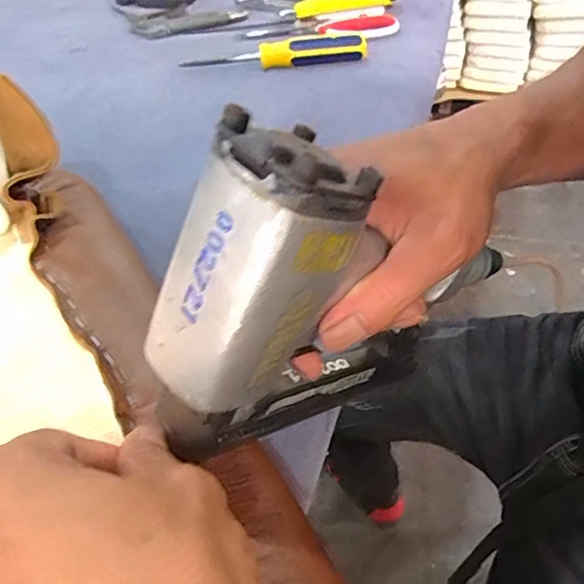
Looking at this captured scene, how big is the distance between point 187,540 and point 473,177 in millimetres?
169

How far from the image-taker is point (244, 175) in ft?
0.50

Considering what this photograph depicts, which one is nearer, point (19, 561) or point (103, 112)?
point (19, 561)

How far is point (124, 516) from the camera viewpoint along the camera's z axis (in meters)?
0.13

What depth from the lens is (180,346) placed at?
0.18 meters

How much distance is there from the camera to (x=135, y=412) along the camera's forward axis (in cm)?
24.1

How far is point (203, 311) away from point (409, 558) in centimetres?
92.2

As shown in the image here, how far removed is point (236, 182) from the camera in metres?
0.15

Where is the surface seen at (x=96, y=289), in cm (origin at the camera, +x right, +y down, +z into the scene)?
(-10.5, -0.1, 30.2)

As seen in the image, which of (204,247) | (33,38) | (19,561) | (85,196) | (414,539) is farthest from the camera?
(414,539)

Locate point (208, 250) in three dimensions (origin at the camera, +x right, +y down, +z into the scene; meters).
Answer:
(-0.024, -0.012, 0.164)

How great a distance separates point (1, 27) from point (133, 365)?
2.316 feet

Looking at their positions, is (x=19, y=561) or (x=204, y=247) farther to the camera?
(x=204, y=247)

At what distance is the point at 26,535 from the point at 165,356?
6.9 cm

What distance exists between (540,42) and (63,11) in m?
1.58

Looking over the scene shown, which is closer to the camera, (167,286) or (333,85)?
(167,286)

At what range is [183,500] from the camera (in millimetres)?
145

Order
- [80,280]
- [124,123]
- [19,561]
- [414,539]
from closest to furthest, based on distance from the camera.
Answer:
1. [19,561]
2. [80,280]
3. [124,123]
4. [414,539]

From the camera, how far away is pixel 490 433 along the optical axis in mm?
503

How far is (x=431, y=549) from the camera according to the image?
0.93 meters

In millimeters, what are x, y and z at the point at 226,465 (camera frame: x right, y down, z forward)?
(-27, 72, 221)

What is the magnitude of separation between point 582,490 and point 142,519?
0.38 m

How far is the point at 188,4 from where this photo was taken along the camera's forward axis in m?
0.75
